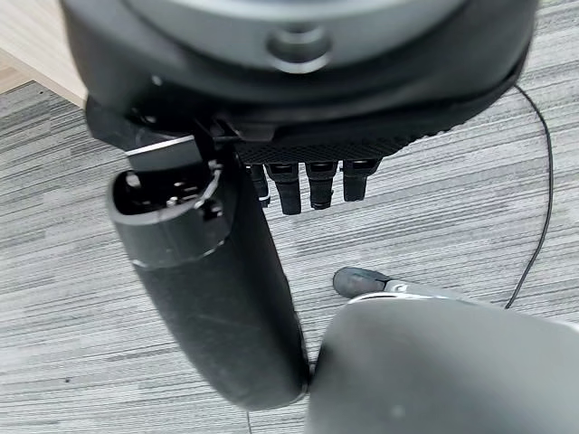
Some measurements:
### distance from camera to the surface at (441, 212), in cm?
56.7cm

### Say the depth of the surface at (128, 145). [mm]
59mm

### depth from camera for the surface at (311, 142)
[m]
0.070m

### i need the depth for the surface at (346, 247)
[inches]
23.7in

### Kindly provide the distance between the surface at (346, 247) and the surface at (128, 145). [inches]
22.4in

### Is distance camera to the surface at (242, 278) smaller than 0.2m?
yep

